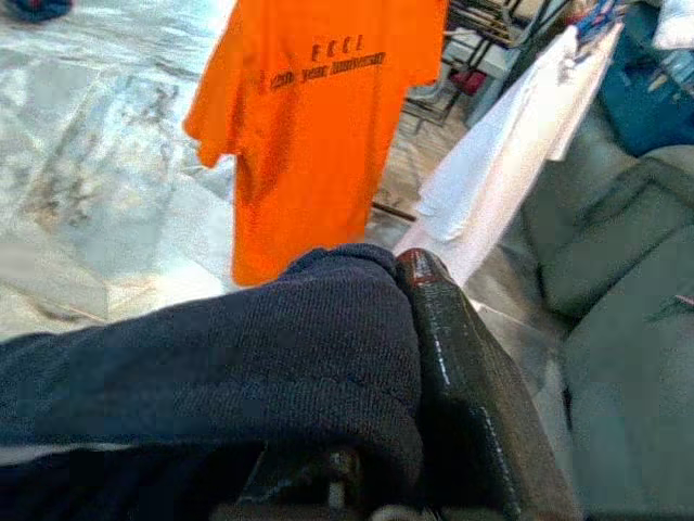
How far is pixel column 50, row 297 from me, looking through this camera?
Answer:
88.5 centimetres
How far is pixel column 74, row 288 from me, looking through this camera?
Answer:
91.2 centimetres
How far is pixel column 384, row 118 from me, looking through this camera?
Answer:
85.2 centimetres
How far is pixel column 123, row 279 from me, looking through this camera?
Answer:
95.6 centimetres
